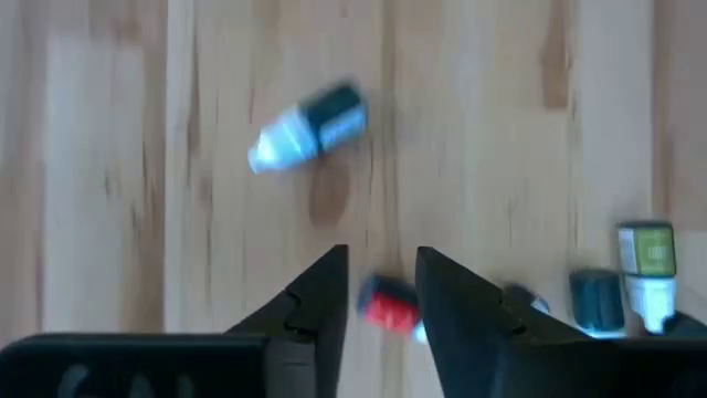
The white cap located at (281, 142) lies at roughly 13 cm from the camera.
